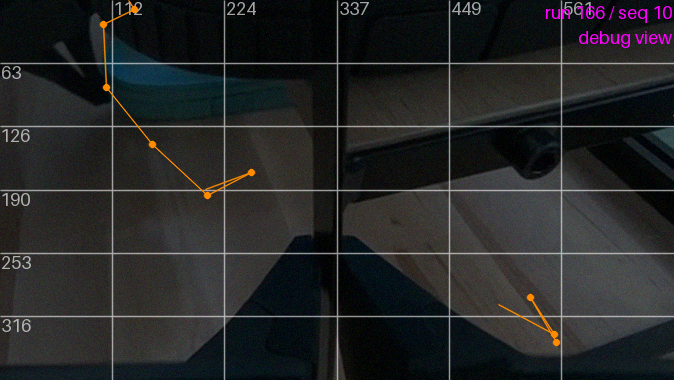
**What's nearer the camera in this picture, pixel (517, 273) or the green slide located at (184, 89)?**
pixel (517, 273)

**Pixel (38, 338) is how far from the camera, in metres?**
0.21

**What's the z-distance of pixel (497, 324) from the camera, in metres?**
0.22

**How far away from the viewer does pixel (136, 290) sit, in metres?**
0.23

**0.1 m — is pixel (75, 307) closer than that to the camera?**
No.

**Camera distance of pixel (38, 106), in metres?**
0.32

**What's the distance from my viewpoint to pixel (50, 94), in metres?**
0.33

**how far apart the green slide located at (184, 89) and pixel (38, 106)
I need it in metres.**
0.11

